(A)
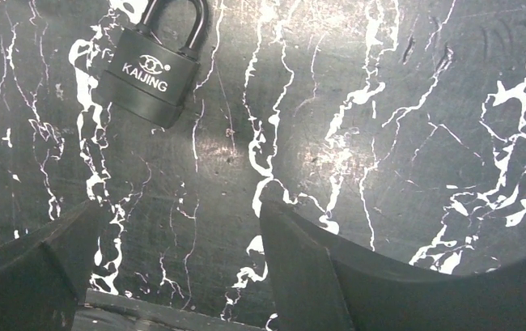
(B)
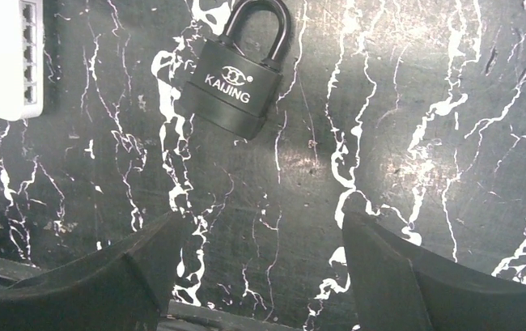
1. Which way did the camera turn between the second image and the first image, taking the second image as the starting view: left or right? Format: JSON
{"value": "right"}
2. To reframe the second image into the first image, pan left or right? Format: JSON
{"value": "right"}
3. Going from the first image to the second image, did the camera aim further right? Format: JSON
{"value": "no"}
